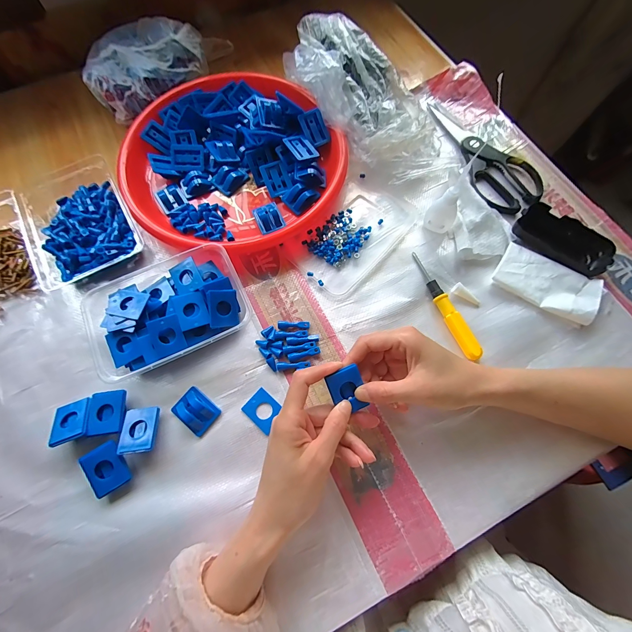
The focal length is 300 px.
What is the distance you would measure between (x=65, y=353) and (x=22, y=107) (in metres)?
0.45

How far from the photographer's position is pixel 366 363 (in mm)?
306

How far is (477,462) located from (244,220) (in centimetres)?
39.7

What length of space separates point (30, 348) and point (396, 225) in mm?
472

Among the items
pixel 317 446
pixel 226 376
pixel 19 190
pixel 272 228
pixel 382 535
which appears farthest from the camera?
pixel 19 190

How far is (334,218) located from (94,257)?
30.3 cm

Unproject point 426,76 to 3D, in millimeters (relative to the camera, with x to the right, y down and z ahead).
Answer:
(183, -398, 496)

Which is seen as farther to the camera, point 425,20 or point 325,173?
point 425,20

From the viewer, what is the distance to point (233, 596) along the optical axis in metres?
0.23

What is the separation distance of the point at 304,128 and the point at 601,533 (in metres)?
1.38

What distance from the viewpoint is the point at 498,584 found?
0.27m

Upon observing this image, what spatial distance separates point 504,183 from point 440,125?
133 mm

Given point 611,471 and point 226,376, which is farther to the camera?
point 611,471

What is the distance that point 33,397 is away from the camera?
1.087ft

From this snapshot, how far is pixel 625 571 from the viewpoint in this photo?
0.87 m

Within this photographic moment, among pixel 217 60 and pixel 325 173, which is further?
pixel 217 60

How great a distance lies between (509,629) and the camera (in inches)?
8.98

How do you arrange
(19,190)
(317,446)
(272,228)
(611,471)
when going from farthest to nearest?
(611,471)
(19,190)
(272,228)
(317,446)

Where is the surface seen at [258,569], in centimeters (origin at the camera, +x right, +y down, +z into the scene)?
(-4.4, 19.6, 23.1)

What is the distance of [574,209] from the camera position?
0.41 metres

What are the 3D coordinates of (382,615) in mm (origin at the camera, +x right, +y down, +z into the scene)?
(73, 330, 329)

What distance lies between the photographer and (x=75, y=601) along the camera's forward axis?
0.27 m

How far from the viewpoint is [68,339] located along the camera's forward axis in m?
0.35
